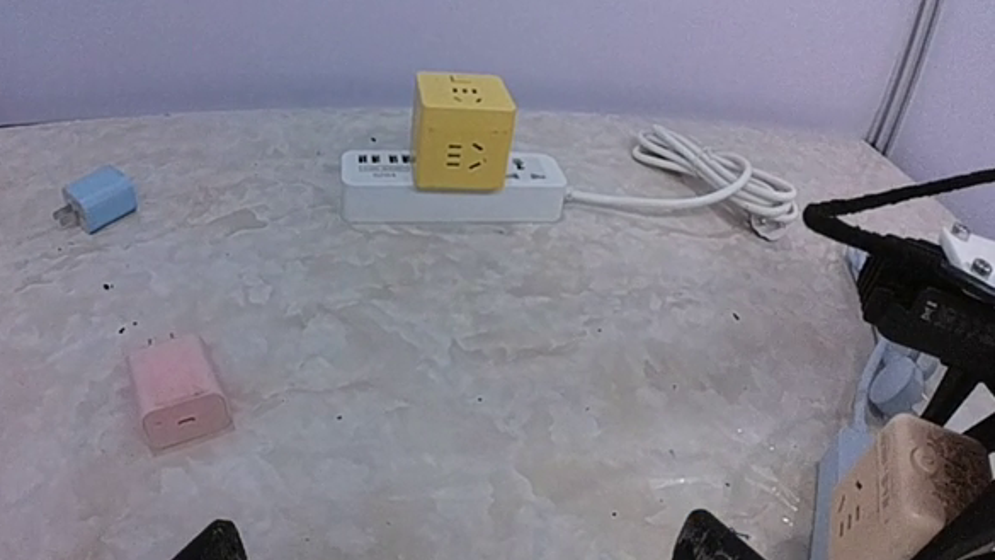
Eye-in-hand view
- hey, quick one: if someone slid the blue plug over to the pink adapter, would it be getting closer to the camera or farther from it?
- closer
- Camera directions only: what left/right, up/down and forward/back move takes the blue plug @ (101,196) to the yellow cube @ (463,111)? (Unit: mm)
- 248 mm right, 47 mm up and 5 mm back
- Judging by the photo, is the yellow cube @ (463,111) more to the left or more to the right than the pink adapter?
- right
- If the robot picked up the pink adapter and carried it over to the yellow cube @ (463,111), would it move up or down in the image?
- up
